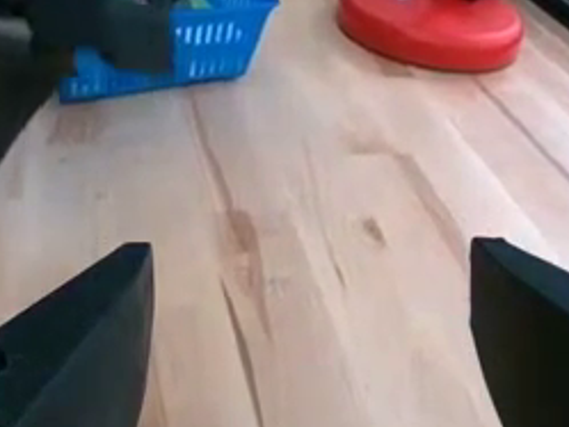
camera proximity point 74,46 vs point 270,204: point 74,46
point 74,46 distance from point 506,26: 400 mm
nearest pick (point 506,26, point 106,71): point 106,71
